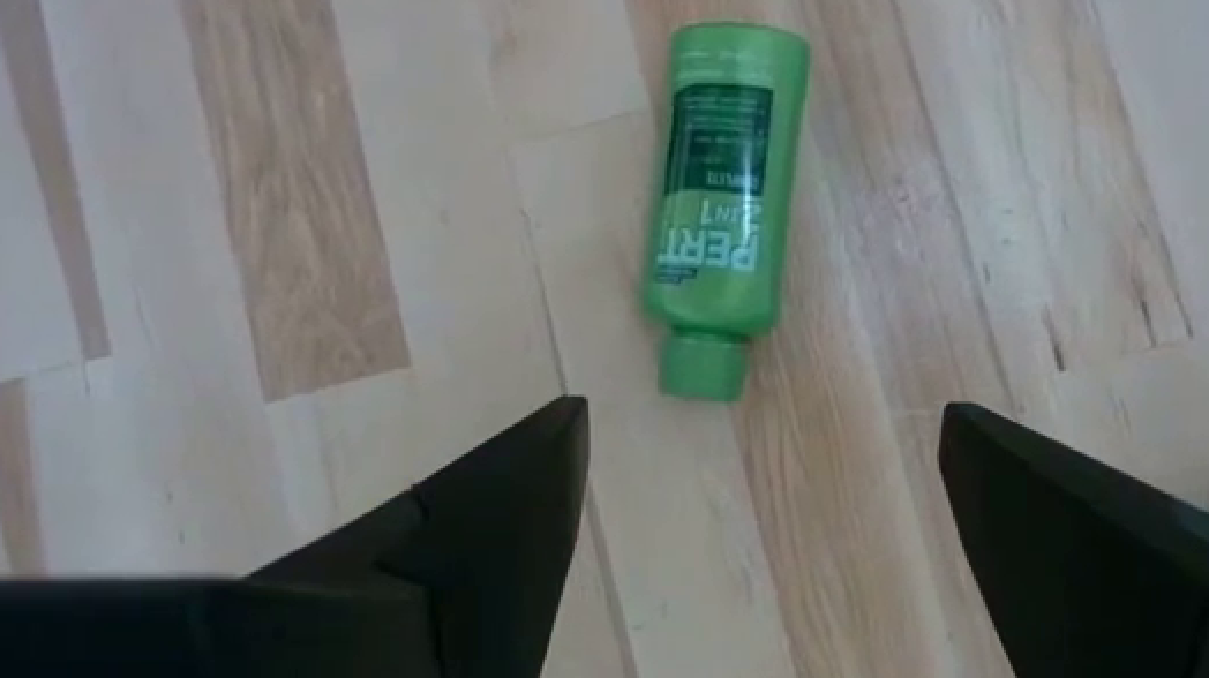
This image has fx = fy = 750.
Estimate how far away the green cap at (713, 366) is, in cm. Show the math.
True size ≈ 2.2 cm
Edges: (661, 366), (746, 366)
Size in pixels = 746 - 661 = 85 px
Depth = focal length · true size / size in pixels = 750 · 2.2 / 85 = 19.4 cm
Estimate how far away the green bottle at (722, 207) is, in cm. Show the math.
True size ≈ 9.8 cm
Edges: (700, 397), (744, 23)
Size in pixels = √((744 - 700)² + (397 - 23)²) = 377 px
Depth = focal length · true size / size in pixels = 750 · 9.8 / 377 = 19.5 cm
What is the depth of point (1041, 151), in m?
0.215
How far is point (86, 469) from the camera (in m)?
0.226
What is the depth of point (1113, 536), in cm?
6.9
